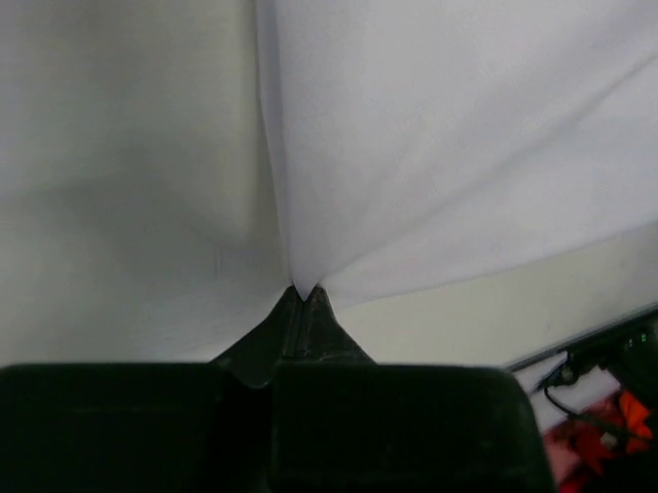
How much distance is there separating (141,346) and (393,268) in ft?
0.360

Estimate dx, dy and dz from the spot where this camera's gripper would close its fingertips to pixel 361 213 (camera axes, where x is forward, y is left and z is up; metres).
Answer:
(0.002, -0.020, 0.031)

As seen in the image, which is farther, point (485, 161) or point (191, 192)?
point (485, 161)

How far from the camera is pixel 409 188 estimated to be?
15.2 cm

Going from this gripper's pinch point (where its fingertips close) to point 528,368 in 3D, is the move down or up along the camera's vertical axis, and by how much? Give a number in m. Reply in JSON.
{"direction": "down", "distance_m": 0.095}

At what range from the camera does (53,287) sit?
0.128 m

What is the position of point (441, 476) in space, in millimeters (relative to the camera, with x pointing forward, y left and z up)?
(29, -9, -17)

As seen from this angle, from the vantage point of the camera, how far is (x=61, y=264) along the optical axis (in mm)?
124

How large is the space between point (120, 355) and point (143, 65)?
114mm

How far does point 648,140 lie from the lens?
190mm

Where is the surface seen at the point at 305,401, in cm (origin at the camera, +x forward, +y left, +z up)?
(3.3, 0.1, -1.2)

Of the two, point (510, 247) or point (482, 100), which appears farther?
point (510, 247)

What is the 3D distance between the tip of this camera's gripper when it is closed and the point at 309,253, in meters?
0.017

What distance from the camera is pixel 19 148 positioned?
0.099 meters

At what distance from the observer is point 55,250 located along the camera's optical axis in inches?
4.73

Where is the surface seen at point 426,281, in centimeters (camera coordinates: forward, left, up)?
(18.9, -4.9, -1.5)

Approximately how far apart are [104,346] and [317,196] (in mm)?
100

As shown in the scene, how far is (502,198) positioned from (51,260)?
17.5 centimetres

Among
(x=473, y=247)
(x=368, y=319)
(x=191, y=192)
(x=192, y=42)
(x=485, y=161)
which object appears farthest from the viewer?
(x=368, y=319)

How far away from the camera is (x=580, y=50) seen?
0.144m

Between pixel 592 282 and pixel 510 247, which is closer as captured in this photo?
pixel 510 247

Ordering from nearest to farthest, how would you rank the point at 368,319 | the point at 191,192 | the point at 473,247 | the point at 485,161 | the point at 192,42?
the point at 192,42, the point at 191,192, the point at 485,161, the point at 473,247, the point at 368,319

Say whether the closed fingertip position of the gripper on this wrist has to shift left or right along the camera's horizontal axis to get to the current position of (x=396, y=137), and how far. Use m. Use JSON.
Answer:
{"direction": "right", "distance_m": 0.030}

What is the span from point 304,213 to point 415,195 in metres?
0.045

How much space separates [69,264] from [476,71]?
0.145 metres

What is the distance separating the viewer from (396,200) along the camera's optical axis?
154 millimetres

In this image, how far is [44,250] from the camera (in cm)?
11.9
